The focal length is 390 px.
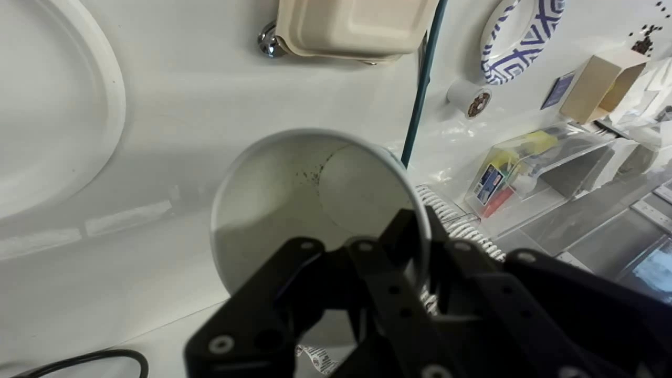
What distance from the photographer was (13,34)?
0.24 meters

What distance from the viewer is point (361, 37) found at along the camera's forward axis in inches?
11.96

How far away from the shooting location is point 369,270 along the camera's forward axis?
0.11 m

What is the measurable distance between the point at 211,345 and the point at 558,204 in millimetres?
1038

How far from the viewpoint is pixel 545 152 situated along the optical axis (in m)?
0.80

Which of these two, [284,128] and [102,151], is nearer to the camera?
[102,151]

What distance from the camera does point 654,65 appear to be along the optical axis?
1.01 metres

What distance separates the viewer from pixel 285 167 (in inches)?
7.52

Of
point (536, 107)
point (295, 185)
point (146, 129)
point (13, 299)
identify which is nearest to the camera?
point (295, 185)

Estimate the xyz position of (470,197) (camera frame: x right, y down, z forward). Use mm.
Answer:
(290, 16, 852)

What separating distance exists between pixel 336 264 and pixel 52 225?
1.109 ft

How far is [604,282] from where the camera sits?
10.8 centimetres

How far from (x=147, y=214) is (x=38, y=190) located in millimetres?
103

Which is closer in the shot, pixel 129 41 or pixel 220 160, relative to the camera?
pixel 129 41

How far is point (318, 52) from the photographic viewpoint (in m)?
0.32

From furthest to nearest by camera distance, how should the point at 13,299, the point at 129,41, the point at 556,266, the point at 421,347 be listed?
the point at 13,299 → the point at 129,41 → the point at 556,266 → the point at 421,347

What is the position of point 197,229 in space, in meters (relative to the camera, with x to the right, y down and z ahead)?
(-0.165, 0.045, 0.447)

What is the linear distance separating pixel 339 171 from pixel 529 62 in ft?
1.62

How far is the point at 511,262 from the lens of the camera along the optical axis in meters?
0.12

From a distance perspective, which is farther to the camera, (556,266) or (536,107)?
(536,107)

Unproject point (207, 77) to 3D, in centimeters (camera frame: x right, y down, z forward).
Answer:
(-11.5, -9.8, 33.6)

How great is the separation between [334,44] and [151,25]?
0.446 feet

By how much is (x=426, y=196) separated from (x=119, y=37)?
528 millimetres
